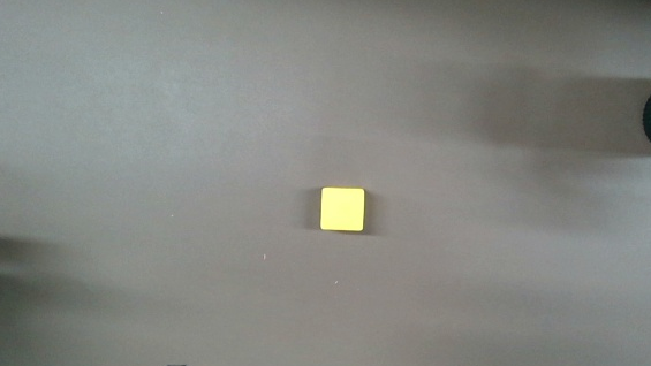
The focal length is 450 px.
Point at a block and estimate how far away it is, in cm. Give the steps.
Pixel: (342, 208)
Edge pixels: (320, 209), (364, 209)
Apparent span = 364 - 320 = 44 px
True span ≈ 5.1 cm
Depth = focal length × true span / apparent span = 450 × 5.1 / 44 = 52.2 cm
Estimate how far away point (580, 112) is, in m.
0.56
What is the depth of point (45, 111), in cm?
56.5
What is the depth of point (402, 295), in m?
0.58
